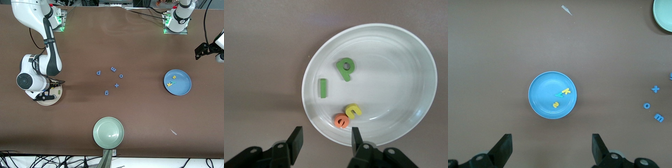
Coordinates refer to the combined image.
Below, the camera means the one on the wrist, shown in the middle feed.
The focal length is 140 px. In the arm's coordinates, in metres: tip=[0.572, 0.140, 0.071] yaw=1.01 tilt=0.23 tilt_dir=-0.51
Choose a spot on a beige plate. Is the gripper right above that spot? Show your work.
Beige plate: at (399, 52)
Where the gripper would land: (329, 106)
Offset right in the image ≈ 0.104 m
Offset up in the image ≈ 0.089 m
Image right, in the arm's axes = (cos(yaw), sin(yaw)) = (cos(1.01), sin(1.01)) = (0.532, 0.847)
Image up, in the arm's axes = (-sin(yaw), cos(yaw)) = (-0.847, 0.532)
Move = offset right · image right + offset up · image up = 0.104 · (0.532, 0.847) + 0.089 · (-0.847, 0.532) = (-0.020, 0.135) m
New position = tip + move = (0.572, 0.140) + (-0.020, 0.135) = (0.552, 0.275) m
Distance to move = √((-0.020)² + 0.135²) = 0.136 m
Lined up (within 0.02 m)? 0.136 ≥ 0.02, so no
